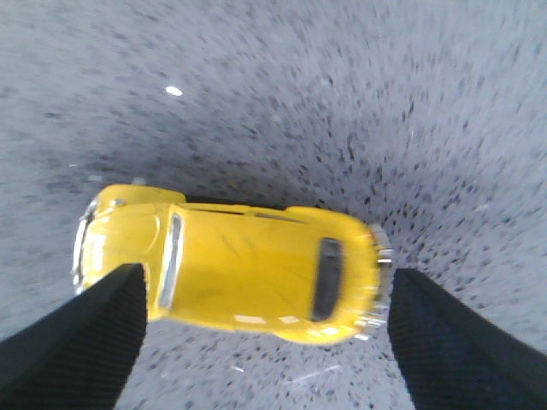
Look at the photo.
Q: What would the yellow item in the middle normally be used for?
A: Playing with, as a toy
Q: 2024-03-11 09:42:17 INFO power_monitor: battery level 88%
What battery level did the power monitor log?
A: The power monitor logged a battery level of 88%.
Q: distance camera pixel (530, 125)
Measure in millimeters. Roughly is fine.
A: around 177 mm
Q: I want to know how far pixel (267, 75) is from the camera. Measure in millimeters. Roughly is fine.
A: around 183 mm
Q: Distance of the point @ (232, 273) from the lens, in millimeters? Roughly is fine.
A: around 122 mm
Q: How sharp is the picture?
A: The picture is soft and rather blurry, with little fine detail.
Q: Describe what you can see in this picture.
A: A yellow object that looks like a small toy car lies at a slight angle on a speckled grey surface. Two dark gripper fingertips poke in at the bottom, one on the left and one on the right.
